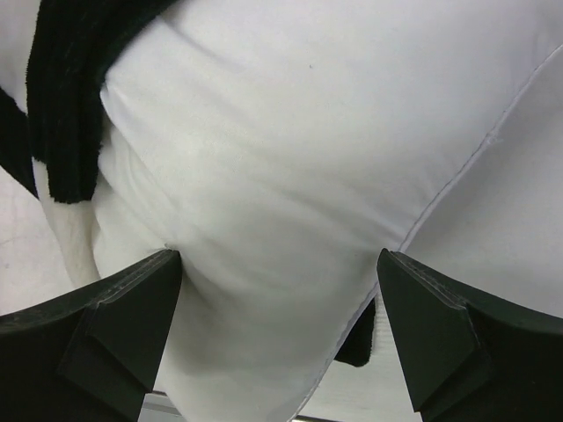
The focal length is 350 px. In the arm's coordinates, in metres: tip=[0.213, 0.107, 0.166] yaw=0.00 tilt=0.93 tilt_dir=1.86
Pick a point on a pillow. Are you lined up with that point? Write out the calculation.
Pillow: at (290, 158)
Going straight down, the gripper lands at: (272, 253)
Offset right in the picture ~ 0.009 m
Offset up in the picture ~ 0.040 m
Picture right, in the arm's axes = (cos(yaw), sin(yaw)) = (cos(0.00), sin(0.00)) = (1.000, 0.000)
Picture up, in the arm's axes = (-sin(yaw), cos(yaw)) = (0.000, 1.000)
Move = offset right * picture right + offset up * picture up = 0.009 * (1.000, 0.000) + 0.040 * (0.000, 1.000) = (0.009, 0.040) m
Goal = tip + move = (0.213, 0.107) + (0.009, 0.040) = (0.222, 0.147) m
Distance to move = sqrt(0.009**2 + 0.040**2) = 0.041 m
Lined up (within 0.02 m)? 0.041 >= 0.02, so no
